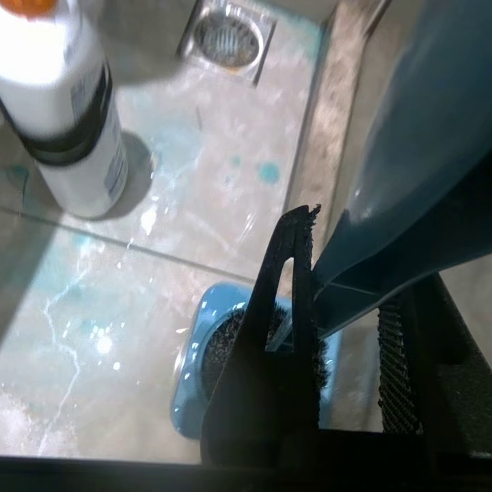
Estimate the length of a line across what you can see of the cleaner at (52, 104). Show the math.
Real span ~ 7.8 cm
Endpoints: (5, 117), (112, 89)
Apparent span = sqrt((112 - 5)**2 + (117 - 89)**2) = 111 px
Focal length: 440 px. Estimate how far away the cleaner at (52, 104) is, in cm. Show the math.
Distance = focal length * real span / apparent span = 440 * 7.8 / 111 = 30.9 cm
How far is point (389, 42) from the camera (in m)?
0.497
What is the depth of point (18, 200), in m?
0.440
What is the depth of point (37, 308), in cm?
41.6
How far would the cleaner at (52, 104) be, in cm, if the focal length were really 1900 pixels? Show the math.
Distance = focal length * real span / apparent span = 1900 * 7.8 / 111 = 133.5 cm
